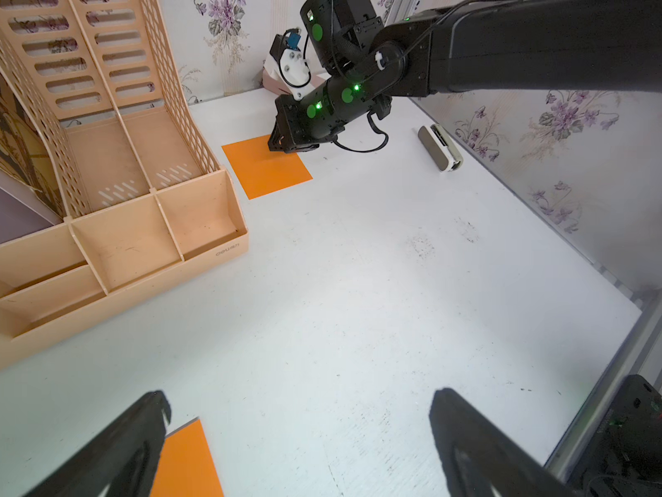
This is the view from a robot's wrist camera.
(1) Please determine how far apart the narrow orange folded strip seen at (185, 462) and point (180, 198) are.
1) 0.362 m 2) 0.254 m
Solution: 2
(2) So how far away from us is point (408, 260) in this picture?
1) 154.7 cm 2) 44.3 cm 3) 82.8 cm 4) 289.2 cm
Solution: 2
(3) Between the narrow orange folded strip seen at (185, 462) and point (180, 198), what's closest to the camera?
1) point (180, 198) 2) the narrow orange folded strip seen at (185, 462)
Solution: 2
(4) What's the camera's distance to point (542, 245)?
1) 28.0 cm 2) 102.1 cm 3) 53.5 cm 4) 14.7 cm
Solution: 3
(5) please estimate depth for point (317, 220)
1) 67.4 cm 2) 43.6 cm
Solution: 2
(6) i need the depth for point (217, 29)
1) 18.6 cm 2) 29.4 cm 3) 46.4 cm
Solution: 3
